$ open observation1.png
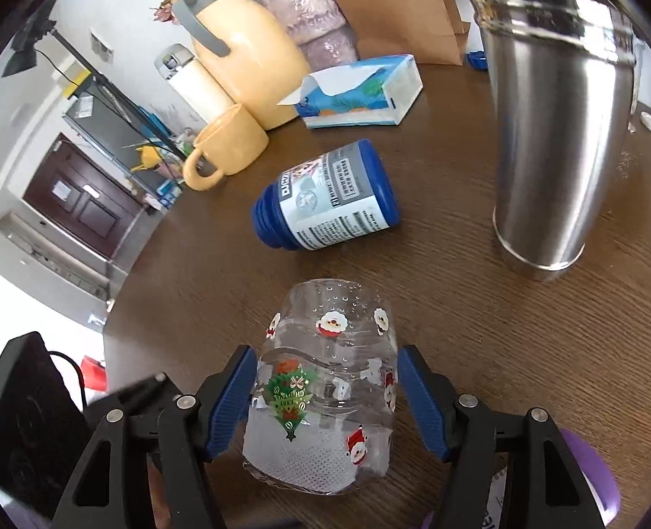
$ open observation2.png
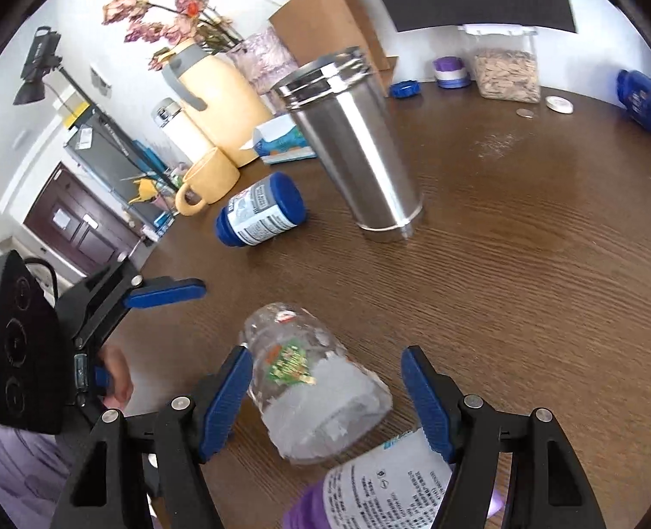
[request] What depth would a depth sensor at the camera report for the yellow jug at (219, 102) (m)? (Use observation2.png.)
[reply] Depth: 0.398 m.
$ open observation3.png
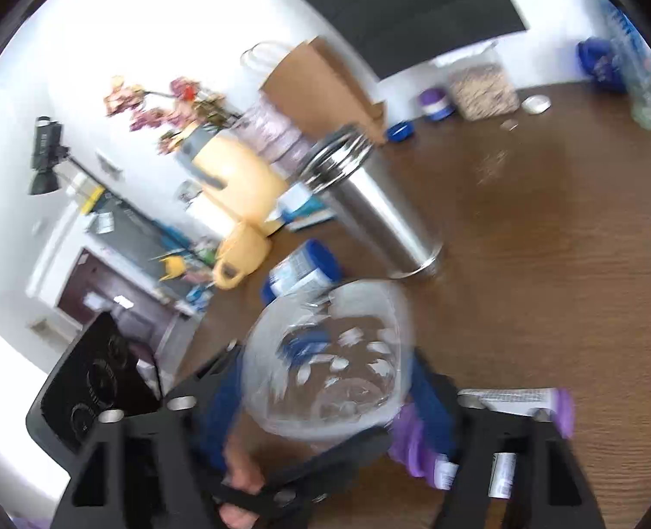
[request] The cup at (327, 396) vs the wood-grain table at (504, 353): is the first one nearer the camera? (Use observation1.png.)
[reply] yes
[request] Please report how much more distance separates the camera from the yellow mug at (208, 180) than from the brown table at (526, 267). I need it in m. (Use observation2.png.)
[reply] Around 0.295 m, I think.
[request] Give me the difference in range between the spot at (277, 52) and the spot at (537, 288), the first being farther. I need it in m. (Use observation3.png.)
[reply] The spot at (277, 52) sits 0.271 m further back.
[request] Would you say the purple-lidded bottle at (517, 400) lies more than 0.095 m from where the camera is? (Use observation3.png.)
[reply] yes
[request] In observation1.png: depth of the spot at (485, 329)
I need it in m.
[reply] The camera is 0.124 m from the spot at (485, 329).
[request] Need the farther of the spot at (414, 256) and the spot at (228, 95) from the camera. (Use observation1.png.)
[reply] That's the spot at (228, 95).
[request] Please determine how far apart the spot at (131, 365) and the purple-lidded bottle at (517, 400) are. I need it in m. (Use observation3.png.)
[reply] 0.239 m or so.
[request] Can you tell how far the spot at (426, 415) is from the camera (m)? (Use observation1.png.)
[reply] Roughly 0.074 m.
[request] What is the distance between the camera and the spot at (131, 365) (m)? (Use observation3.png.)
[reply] About 0.112 m from the camera.
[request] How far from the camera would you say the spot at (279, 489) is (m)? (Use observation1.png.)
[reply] 0.125 m, roughly.
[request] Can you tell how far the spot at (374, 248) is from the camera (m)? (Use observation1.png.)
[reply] About 0.186 m.
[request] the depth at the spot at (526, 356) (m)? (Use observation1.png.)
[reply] 0.105 m from the camera.
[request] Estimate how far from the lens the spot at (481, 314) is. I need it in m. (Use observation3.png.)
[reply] I'd estimate 0.182 m.
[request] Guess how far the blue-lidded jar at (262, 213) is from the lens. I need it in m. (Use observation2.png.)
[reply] 0.256 m, roughly.
